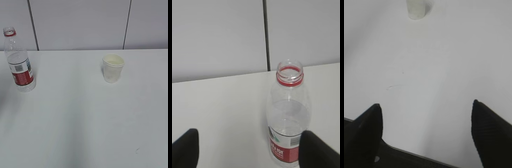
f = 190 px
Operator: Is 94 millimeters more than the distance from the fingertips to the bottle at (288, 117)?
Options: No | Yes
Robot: No
